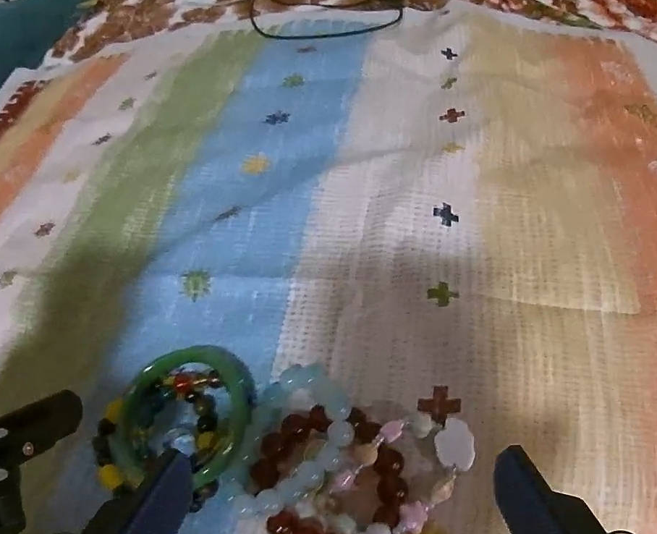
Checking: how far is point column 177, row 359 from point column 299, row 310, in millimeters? 71
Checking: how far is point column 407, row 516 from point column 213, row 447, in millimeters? 96
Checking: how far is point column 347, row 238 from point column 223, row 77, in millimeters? 276
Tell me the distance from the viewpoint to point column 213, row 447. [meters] 0.194
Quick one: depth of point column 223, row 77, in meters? 0.427
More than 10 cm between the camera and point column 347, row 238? yes
